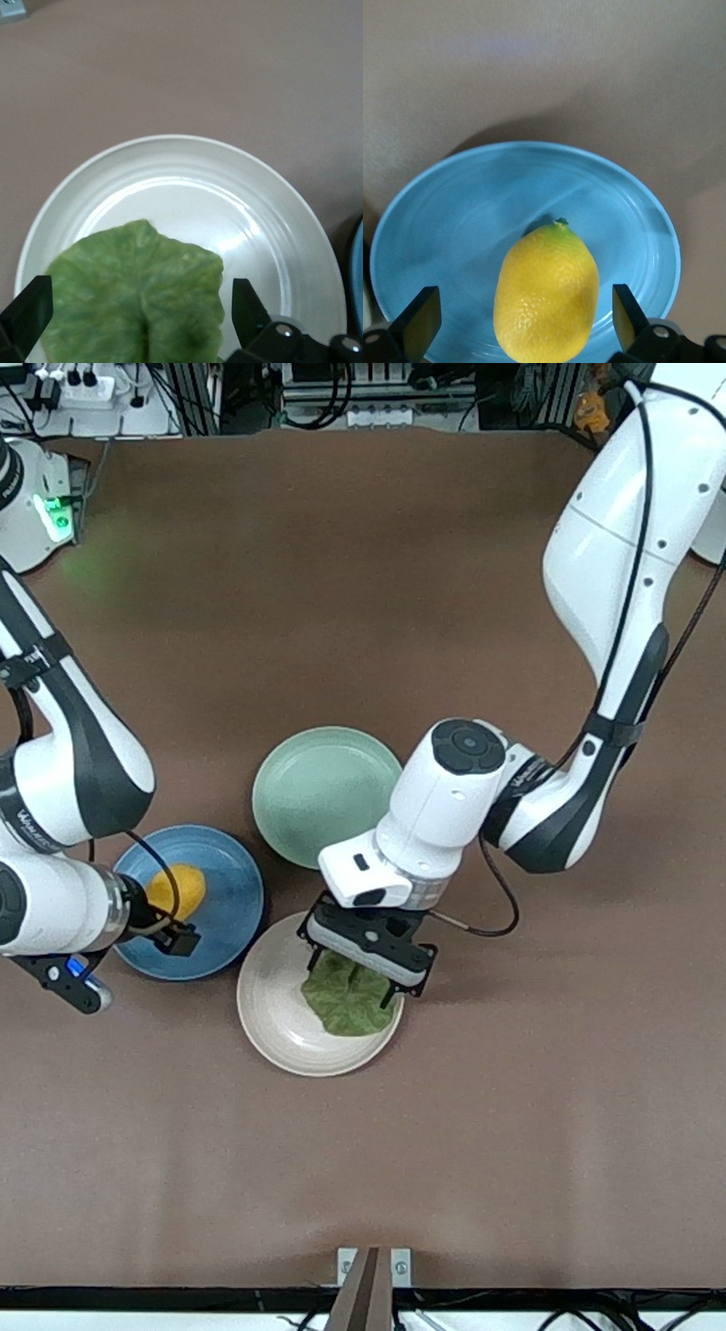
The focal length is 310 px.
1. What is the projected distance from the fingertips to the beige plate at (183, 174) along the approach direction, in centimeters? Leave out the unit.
7.0
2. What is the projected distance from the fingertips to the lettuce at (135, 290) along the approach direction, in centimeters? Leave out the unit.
0.6
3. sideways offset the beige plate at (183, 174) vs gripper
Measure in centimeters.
2.6 right
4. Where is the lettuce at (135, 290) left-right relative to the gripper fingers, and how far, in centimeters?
0.5 left
